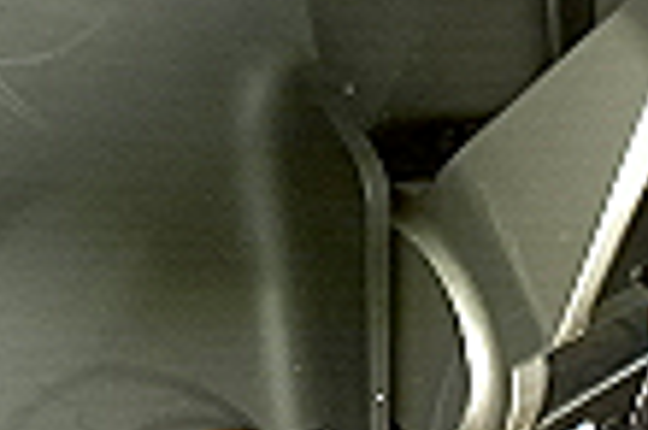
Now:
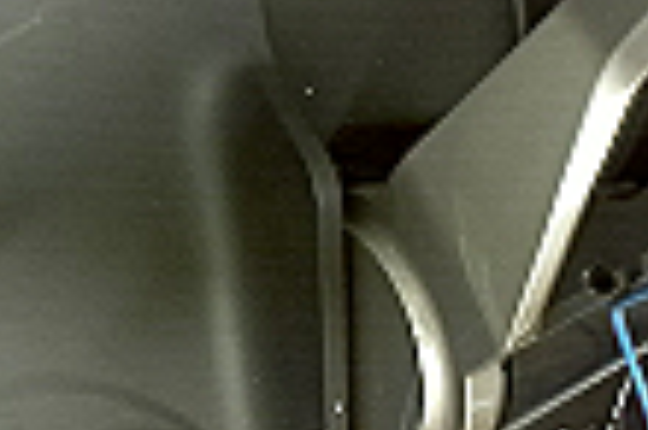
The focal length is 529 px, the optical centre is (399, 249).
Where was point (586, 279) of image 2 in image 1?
[636, 276]
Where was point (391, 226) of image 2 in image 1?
[438, 221]
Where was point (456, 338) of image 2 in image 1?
[503, 332]
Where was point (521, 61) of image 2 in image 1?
[577, 61]
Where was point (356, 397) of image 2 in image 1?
[397, 386]
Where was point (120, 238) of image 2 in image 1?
[175, 234]
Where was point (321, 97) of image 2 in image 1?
[362, 94]
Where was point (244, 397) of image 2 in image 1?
[288, 387]
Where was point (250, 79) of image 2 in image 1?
[298, 77]
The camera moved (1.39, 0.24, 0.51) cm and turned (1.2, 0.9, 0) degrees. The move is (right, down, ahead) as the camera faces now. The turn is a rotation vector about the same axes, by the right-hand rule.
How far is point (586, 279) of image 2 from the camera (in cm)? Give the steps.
Same point in image 1: (636, 276)
Lens distortion: small
With the camera's turn undone = (636, 276) rotated by (-1.2, -0.9, 0) degrees = (626, 287)
Parallax in x = 626 - 586 = 40 px
Pixels from centre = 626 - 399 = 227 px
Depth = (focal length · move right - pixels from centre · move ahead) / parallax = (529 · 1.39 - 227 · 0.51) / 40 = (735.31 - 115.77) / 40 = 619.54 / 40 = 15.5 cm
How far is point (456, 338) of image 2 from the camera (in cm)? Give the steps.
Same point in image 1: (503, 332)
Lens distortion: small
With the camera's turn undone = (503, 332) rotated by (-1.2, -0.9, 0) degrees = (495, 343)
Parallax in x = 495 - 456 = 39 px
Pixels from centre = 495 - 399 = 96 px
Depth = (focal length · move right - pixels from centre · move ahead) / parallax = (529 · 1.39 - 96 · 0.51) / 39 = (735.31 - 48.96) / 39 = 686.35 / 39 = 17.6 cm
